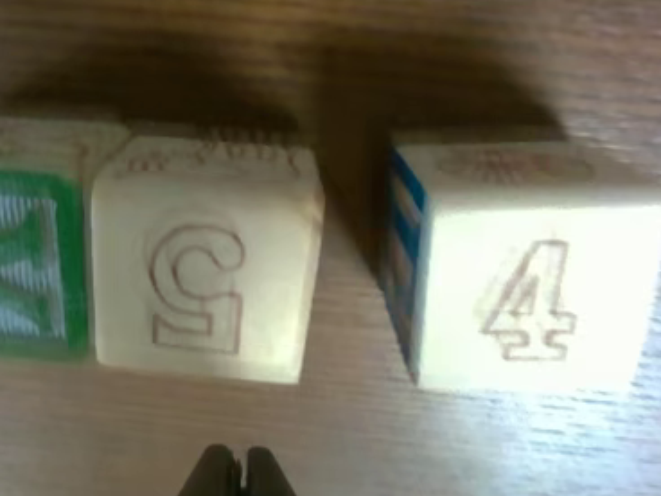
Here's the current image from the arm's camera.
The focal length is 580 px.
The distance between the camera and the surface at x=491, y=331 comes out to 8.4 cm.
The distance separating the surface at x=324, y=18 and the surface at x=491, y=331 is roughly 5.5 cm.
The surface at x=70, y=124 lies at roughly 9.1 cm from the camera.
The actual distance between the surface at x=284, y=412 and the surface at x=546, y=317 is close to 6.3 cm.
From the viewpoint of this photo, the surface at x=358, y=310 is 11.7 cm away.
